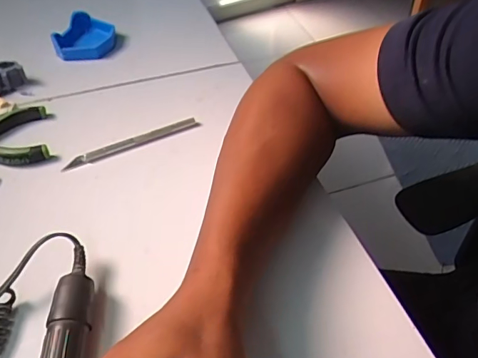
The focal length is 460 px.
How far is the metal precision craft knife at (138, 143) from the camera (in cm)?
47.0
